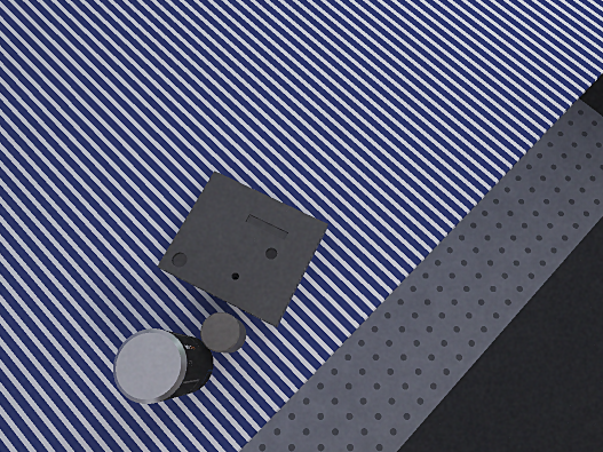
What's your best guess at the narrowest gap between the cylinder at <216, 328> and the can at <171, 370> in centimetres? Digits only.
0.5

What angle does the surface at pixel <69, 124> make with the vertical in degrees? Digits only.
90

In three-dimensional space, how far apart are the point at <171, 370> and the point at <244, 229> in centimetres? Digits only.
20.1

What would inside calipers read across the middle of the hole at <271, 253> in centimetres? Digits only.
1.5

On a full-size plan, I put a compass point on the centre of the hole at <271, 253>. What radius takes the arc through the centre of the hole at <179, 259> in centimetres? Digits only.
11.1

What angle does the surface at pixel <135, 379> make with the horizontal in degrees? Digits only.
0

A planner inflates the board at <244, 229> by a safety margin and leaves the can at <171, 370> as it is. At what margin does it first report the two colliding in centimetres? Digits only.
5.3

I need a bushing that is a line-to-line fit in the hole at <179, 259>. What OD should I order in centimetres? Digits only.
1.8

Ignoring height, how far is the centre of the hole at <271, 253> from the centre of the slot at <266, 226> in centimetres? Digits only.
3.5

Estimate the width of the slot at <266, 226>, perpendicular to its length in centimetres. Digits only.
1.1

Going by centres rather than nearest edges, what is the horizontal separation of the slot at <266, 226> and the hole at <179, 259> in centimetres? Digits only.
11.3

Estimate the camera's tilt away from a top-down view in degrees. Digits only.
19

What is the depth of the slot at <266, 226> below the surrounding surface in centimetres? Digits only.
0.4

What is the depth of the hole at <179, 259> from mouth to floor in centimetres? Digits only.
0.5

